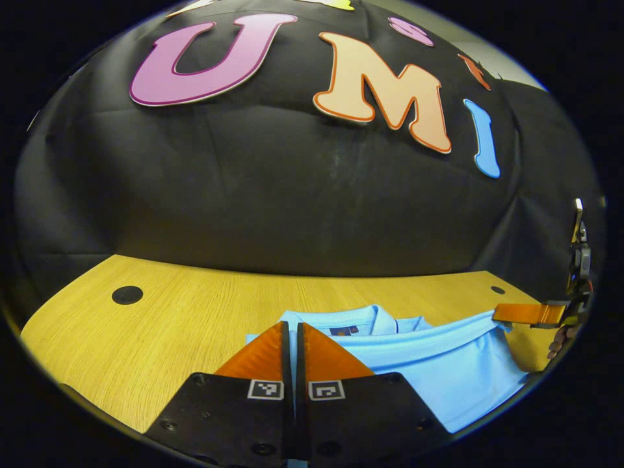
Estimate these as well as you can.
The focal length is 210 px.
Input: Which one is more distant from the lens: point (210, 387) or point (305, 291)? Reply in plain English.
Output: Of point (210, 387) and point (305, 291), the one with the larger depth is point (305, 291).
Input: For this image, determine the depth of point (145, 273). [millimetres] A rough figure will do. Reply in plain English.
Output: From the lens, point (145, 273) is about 292 mm away.
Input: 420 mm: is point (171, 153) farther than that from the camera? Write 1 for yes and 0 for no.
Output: 0
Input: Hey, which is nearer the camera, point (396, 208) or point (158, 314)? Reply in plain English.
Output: Between point (396, 208) and point (158, 314), the one more in the foreground is point (158, 314).
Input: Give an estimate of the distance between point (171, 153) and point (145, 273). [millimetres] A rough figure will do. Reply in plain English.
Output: Point (171, 153) and point (145, 273) are 256 mm apart.
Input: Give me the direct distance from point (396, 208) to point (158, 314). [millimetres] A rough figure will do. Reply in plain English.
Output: A straight line from point (396, 208) to point (158, 314) would be 458 mm long.
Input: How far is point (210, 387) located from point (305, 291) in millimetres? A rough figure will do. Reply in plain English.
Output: Between point (210, 387) and point (305, 291), the distance is 306 mm.
